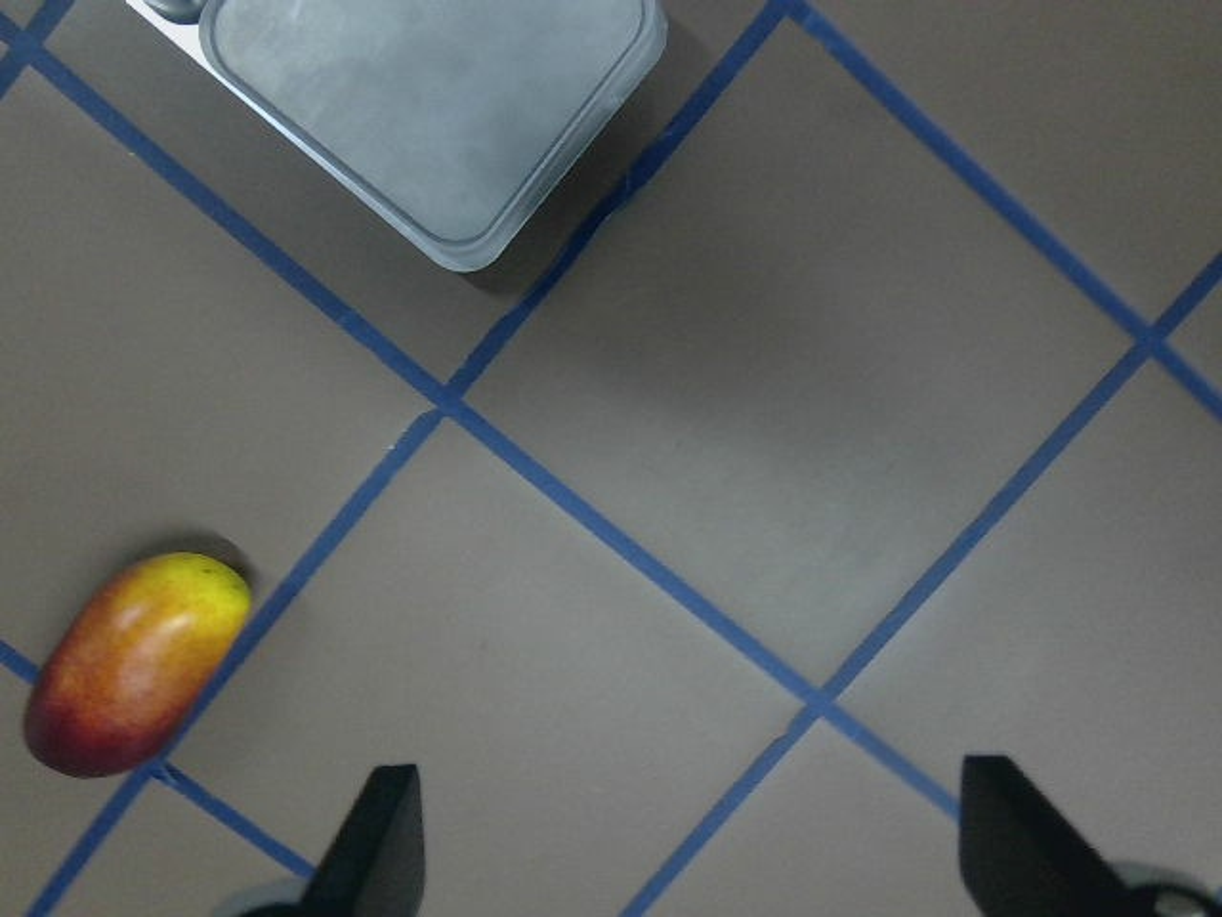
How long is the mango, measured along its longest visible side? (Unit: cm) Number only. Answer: 11.2
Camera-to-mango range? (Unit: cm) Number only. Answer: 38.2
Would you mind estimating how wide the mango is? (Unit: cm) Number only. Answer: 6.1
